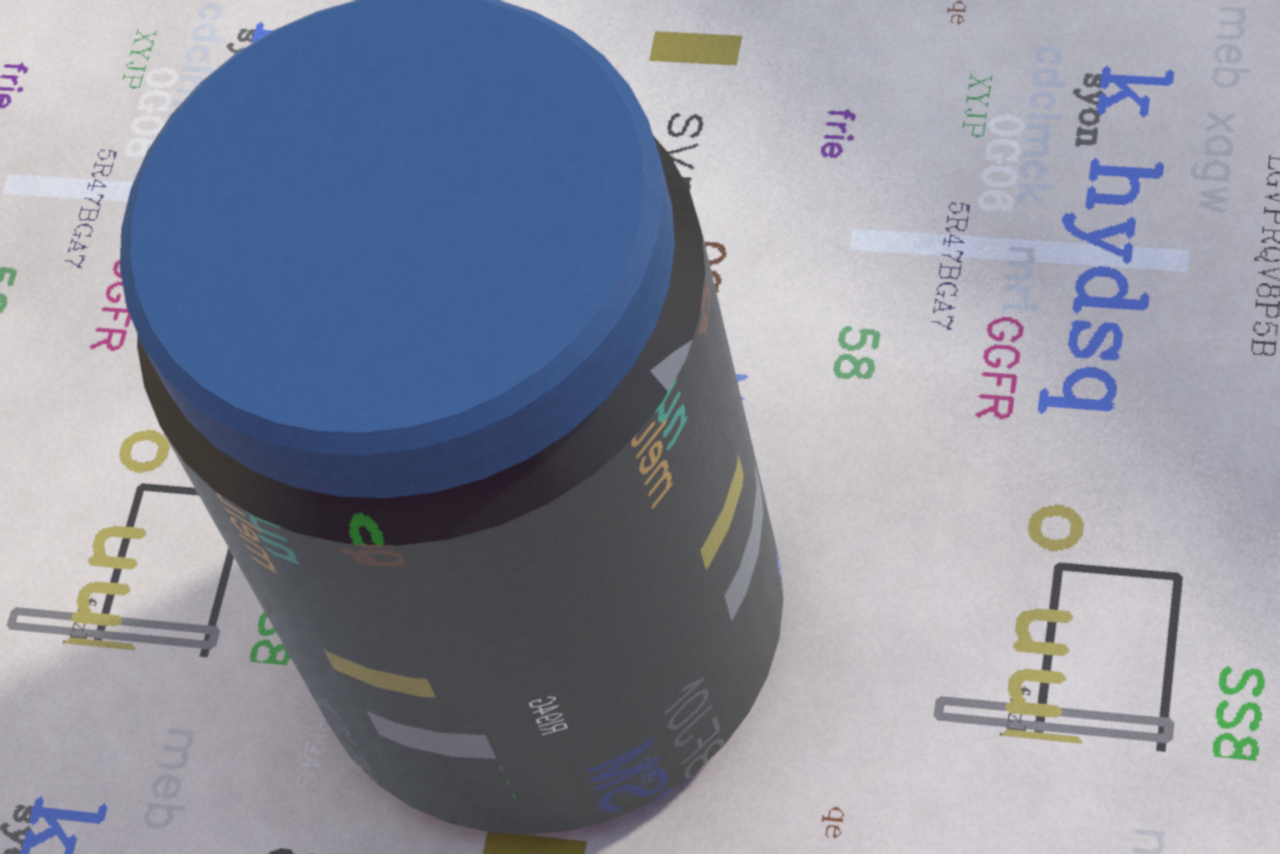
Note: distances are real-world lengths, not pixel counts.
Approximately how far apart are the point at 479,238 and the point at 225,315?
33 millimetres

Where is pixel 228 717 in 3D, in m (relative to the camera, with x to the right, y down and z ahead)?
(-0.066, 0.046, 0.495)

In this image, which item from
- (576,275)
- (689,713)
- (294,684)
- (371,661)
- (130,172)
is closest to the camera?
(576,275)

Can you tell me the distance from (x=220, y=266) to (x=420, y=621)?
0.180 ft

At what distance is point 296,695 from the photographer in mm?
495

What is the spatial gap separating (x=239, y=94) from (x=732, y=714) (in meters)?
0.128

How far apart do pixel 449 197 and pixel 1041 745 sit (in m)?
0.141

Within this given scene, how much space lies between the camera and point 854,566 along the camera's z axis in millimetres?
491

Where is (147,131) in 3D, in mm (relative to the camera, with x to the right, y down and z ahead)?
(-88, -53, 556)

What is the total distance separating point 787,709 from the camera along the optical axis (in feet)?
1.578

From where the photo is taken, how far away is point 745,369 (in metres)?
0.513

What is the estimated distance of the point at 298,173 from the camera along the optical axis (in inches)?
15.55

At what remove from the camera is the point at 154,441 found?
52.3 centimetres

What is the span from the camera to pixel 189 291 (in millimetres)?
388

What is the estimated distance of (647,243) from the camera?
383 mm

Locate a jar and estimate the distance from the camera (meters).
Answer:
(461,405), 0.374 meters

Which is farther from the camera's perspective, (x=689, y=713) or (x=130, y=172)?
(x=130, y=172)

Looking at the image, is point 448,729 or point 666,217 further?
point 448,729
